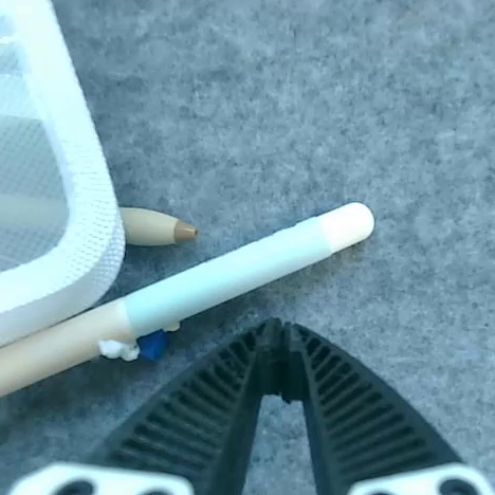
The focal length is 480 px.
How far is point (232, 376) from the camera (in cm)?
10.5
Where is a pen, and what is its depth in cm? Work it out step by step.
Location: (202, 287)
Edges: (155, 282), (172, 323)
Size in pixels = √((172 − 155)² + (323 − 282)²) = 44 px
Physical size ≈ 1.2 cm
Distance from the camera = focal length × physical size ÷ size in pixels = 480 × 1.2 ÷ 44 = 13.1 cm
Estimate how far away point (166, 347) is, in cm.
14.5
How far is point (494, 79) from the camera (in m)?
0.149
